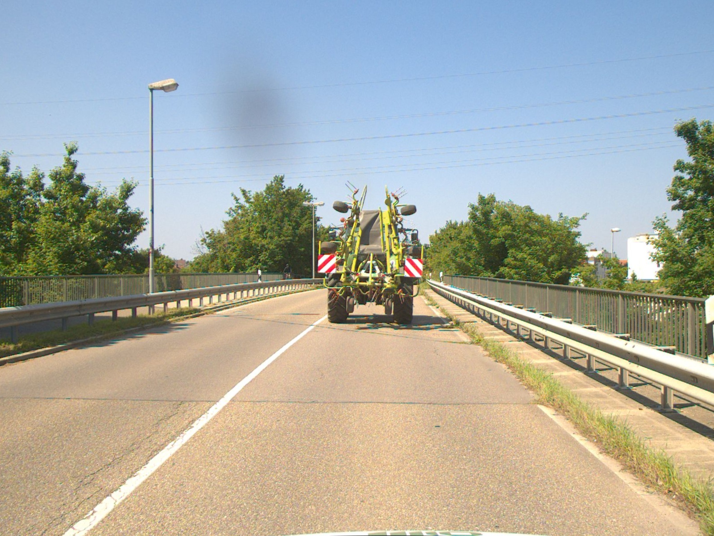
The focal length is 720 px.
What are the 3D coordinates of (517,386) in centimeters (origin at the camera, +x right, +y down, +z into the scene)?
(207, 146, 923)

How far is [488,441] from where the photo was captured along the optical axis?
6.44 meters

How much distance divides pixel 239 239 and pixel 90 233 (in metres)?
34.5

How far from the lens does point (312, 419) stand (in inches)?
292

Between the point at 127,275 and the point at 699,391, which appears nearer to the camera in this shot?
the point at 699,391

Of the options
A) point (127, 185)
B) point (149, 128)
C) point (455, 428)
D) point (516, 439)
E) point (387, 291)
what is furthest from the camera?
point (127, 185)

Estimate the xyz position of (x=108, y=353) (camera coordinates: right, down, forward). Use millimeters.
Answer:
(-4317, 1422, 12748)

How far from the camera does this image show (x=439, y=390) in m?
8.87

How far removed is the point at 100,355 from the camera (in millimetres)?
12542

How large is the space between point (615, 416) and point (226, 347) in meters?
8.69

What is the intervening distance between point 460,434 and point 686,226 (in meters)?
32.5

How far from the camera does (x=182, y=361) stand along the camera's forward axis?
11.7 metres

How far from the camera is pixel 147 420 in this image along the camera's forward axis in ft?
24.2

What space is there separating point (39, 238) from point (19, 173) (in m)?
5.07

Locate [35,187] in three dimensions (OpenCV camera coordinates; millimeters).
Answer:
(-14458, -3424, 32987)

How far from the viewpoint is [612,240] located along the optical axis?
144ft

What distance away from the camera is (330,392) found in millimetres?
8804

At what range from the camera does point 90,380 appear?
982cm

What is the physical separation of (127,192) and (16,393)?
88.9 feet

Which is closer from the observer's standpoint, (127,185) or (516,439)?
(516,439)

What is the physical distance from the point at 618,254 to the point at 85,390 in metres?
33.3

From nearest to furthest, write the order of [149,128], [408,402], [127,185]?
1. [408,402]
2. [149,128]
3. [127,185]
